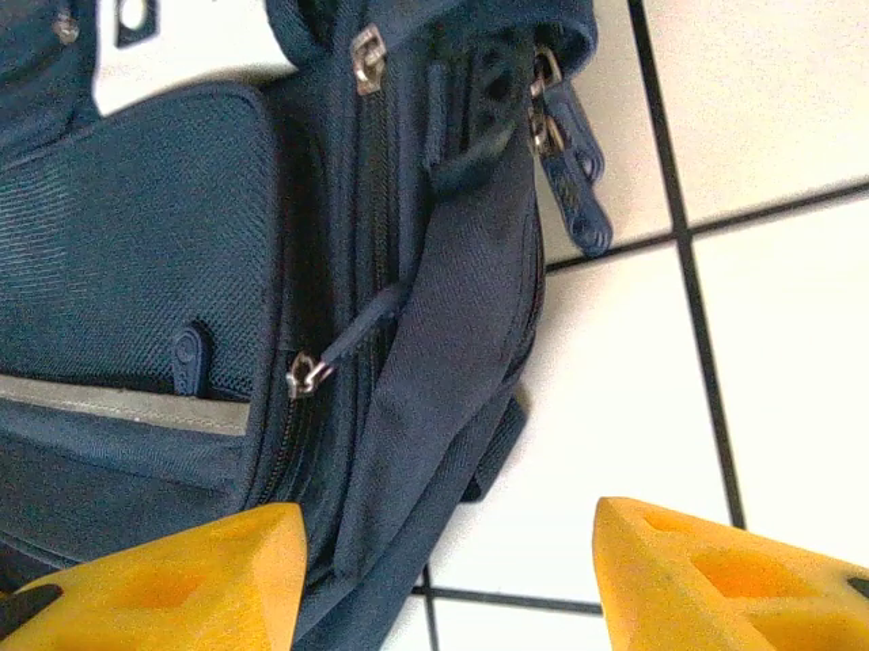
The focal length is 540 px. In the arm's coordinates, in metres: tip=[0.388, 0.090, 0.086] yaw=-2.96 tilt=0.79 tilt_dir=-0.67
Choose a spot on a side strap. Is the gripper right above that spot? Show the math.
Side strap: at (448, 339)
Spot straight below the gripper: (589, 468)
Offset right in the image ≈ -0.023 m
Offset up in the image ≈ 0.037 m
Image right, in the arm's axes = (cos(yaw), sin(yaw)) = (cos(-2.96), sin(-2.96)) = (-0.984, -0.181)
Image up, in the arm's axes = (-sin(yaw), cos(yaw)) = (0.181, -0.984)
Move = offset right × image right + offset up × image up = -0.023 × (-0.984, -0.181) + 0.037 × (0.181, -0.984) = (0.029, -0.032) m
Goal = tip + move = (0.388, 0.090) + (0.029, -0.032) = (0.417, 0.058) m
Distance to move = √(0.029² + (-0.032)²) = 0.043 m
Lined up (within 0.02 m)? 0.043 ≥ 0.02, so no
